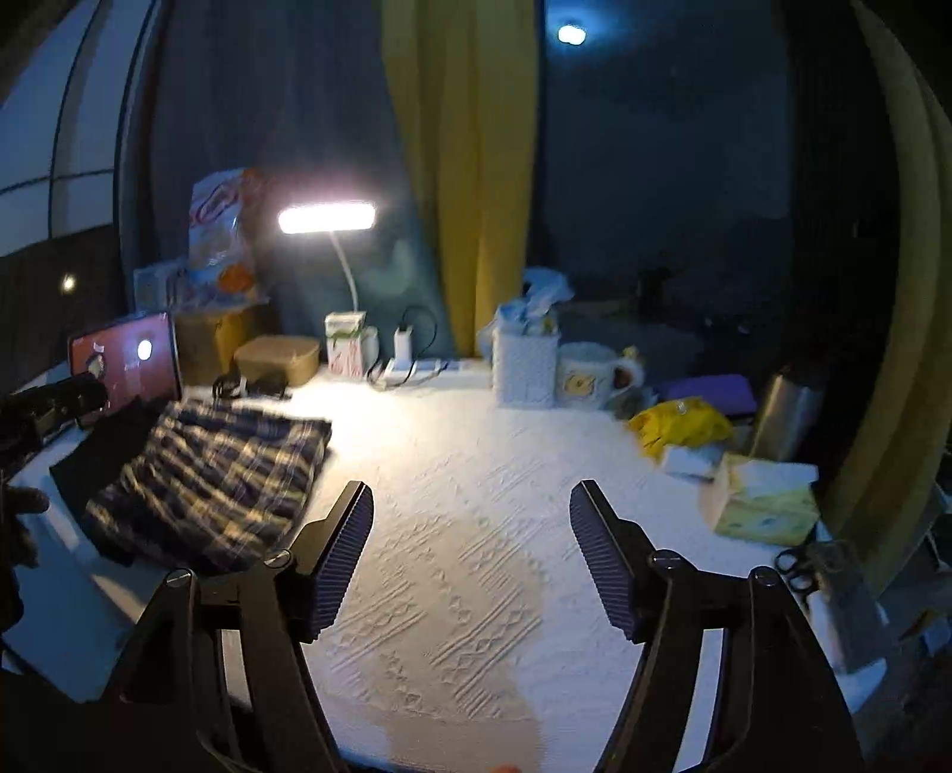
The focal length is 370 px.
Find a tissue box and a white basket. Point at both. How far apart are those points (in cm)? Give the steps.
Tissue box: at (765, 500), depth ≈ 26.8 cm
White basket: at (523, 361), depth ≈ 53.9 cm
Difference in the image plane ≈ 26.7 cm
Depth difference = 53.9 - 26.8 = 27.1 cm
Distance = √(difference in the image plane² + depth difference²) = √(26.7² + 27.1²) = 38.0 cm
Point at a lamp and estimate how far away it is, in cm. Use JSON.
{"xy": [335, 216], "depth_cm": 46.8}
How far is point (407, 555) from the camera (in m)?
0.309
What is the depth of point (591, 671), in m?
0.201
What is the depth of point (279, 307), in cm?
67.9
